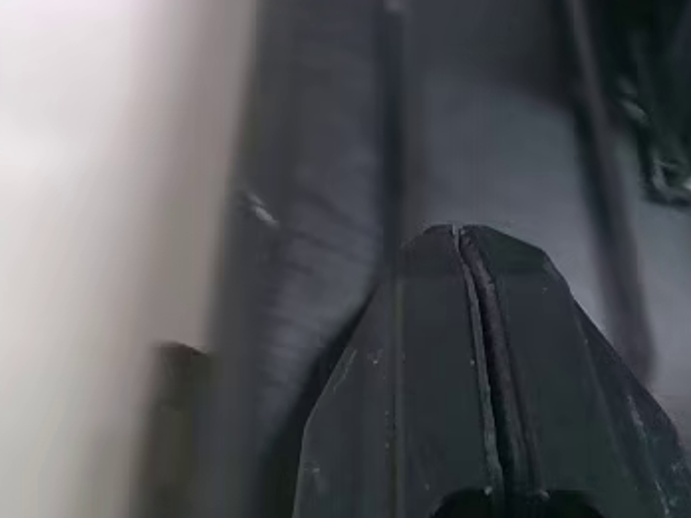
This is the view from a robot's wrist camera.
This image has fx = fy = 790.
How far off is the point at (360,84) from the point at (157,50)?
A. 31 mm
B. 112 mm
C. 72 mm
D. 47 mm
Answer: D
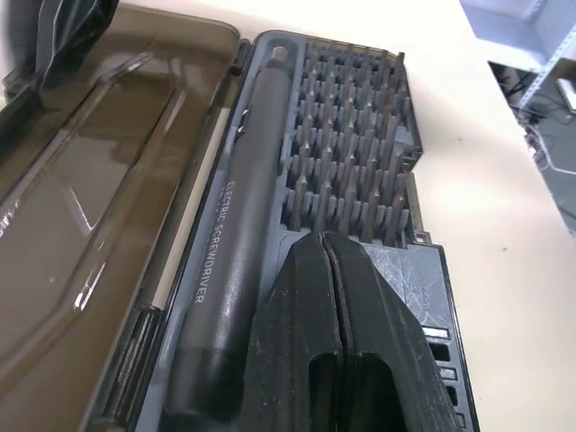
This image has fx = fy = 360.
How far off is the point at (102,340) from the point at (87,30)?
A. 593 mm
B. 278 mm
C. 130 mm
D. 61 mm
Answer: C
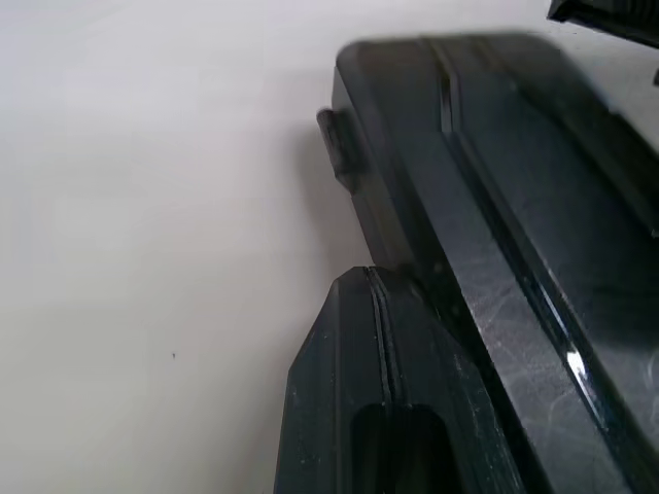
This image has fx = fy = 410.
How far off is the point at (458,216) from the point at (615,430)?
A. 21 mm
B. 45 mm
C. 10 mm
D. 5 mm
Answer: B
